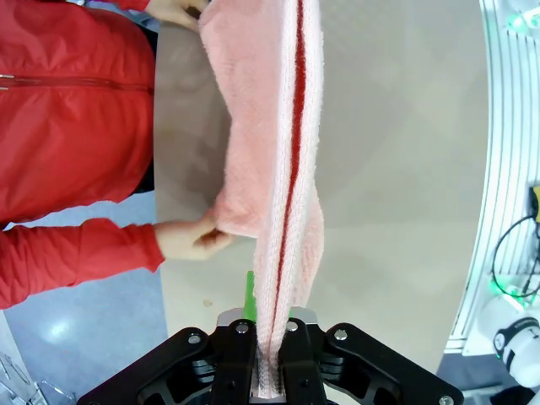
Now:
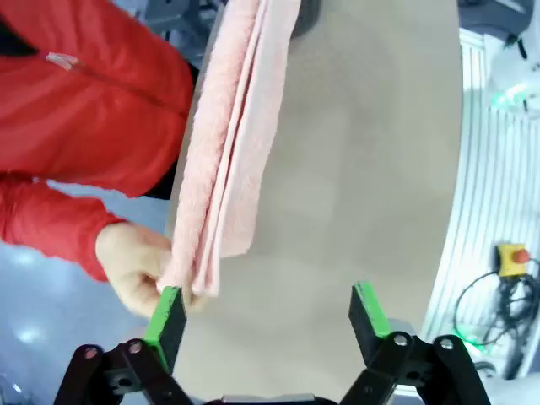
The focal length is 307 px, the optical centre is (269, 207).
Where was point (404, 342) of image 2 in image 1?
on the gripper
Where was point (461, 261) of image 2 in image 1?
[496, 207]
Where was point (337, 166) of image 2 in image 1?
[350, 122]
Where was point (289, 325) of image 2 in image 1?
[320, 311]
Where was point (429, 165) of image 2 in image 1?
[459, 108]
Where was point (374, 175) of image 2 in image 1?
[396, 128]
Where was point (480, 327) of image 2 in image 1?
[519, 276]
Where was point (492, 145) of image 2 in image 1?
[516, 74]
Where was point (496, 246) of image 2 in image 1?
[531, 188]
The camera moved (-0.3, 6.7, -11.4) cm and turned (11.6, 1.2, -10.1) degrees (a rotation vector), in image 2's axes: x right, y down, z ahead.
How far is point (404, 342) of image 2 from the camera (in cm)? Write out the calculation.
Same point in image 1: it moves with the camera, so can't triangulate
Depth by eye ≈ 10.0 cm
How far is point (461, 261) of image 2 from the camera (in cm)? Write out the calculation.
Same point in image 1: (496, 207)
Lens distortion: too large to triangulate
Depth by eye ≈ 67.7 cm
